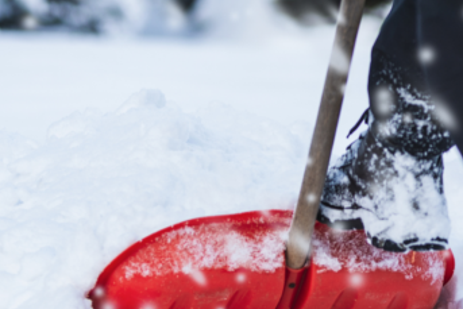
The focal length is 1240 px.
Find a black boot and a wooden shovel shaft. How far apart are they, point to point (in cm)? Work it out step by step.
Black boot: pixel (392, 184), depth ≈ 178.3 cm
Wooden shovel shaft: pixel (336, 73), depth ≈ 166.2 cm
Difference across the image ≈ 17.7 cm
Depth difference = 178.3 - 166.2 = 12.1 cm
Total distance = √(difference across the image² + depth difference²) = √(17.7² + 12.1²) = 21.4 cm
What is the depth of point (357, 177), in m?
1.822
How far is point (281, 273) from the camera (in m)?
1.804
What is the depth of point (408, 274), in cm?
186.4
